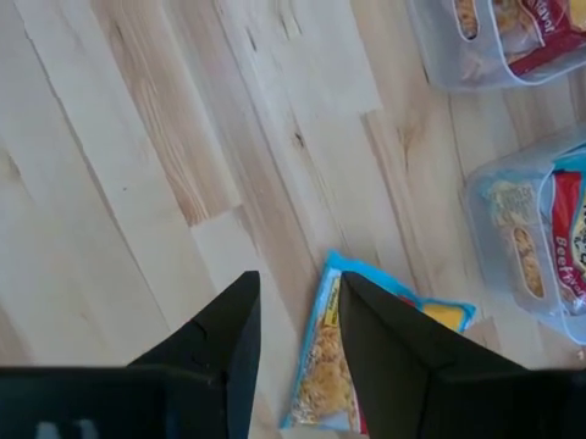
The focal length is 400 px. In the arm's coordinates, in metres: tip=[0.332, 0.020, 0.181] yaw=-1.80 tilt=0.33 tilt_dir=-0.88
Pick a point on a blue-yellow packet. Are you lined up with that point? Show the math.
Blue-yellow packet: pixel (325, 406)
Where the gripper would land: (226, 223)
Offset right in the image ≈ 0.076 m
Offset up in the image ≈ -0.146 m
Image right, in the arm's axes = (cos(yaw), sin(yaw)) = (cos(-1.80), sin(-1.80)) = (-0.227, -0.974)
Image up, in the arm's axes = (-sin(yaw), cos(yaw)) = (0.974, -0.227)
Move = offset right * image right + offset up * image up = 0.076 * (-0.227, -0.974) + (-0.146) * (0.974, -0.227) = (-0.159, -0.041) m
Target = tip + move = (0.332, 0.020) + (-0.159, -0.041) = (0.173, -0.021) m
Distance to move = sqrt((-0.159)^2 + (-0.041)^2) = 0.164 m
Lined up (within 0.02 m)? 0.164 >= 0.02, so no
